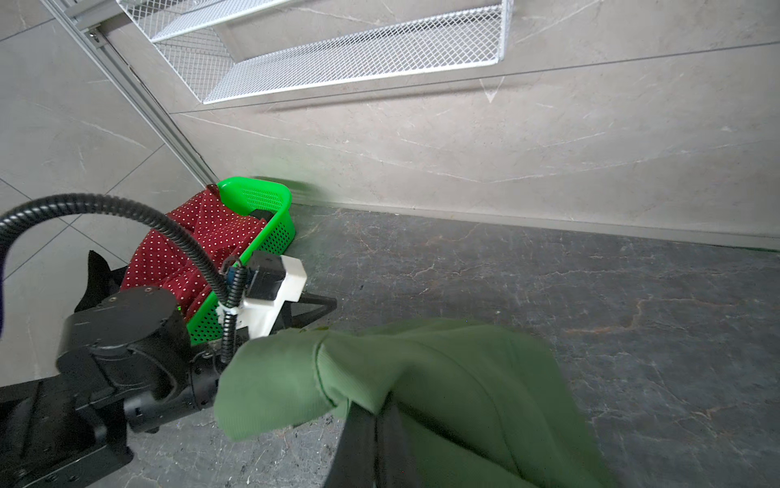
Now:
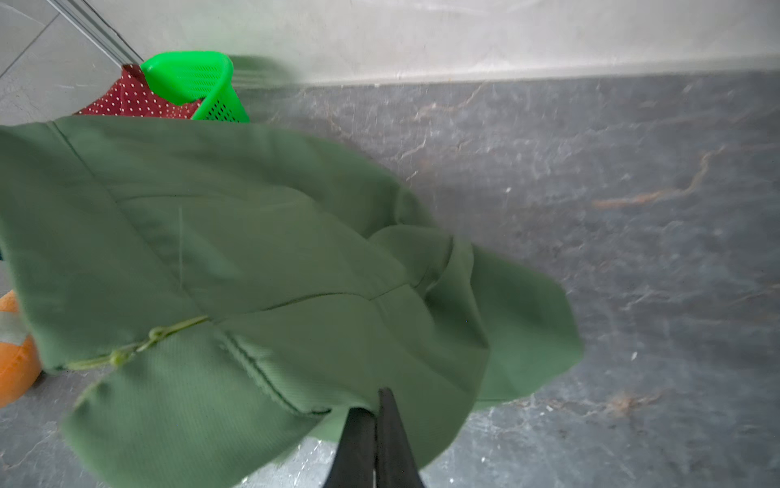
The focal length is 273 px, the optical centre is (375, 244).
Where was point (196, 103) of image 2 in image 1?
[260, 220]
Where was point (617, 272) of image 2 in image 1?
[582, 390]
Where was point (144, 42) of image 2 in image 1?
[219, 163]
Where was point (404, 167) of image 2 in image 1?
[417, 283]
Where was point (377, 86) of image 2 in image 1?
[397, 215]
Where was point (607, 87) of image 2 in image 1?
[567, 239]
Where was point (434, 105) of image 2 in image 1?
[441, 236]
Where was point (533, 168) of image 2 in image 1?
[516, 297]
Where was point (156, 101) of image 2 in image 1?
[225, 211]
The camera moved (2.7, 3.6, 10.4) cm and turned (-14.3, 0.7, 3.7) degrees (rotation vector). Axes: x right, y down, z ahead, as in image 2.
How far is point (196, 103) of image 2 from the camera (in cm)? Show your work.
Match in image 1: (260, 220)
Lens distortion: small, but non-square pixels can throw off triangulation
Depth: about 46.5 cm
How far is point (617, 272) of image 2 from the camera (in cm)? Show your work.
Match in image 1: (582, 390)
Lens distortion: small, but non-square pixels can throw off triangulation
Depth: about 24.6 cm
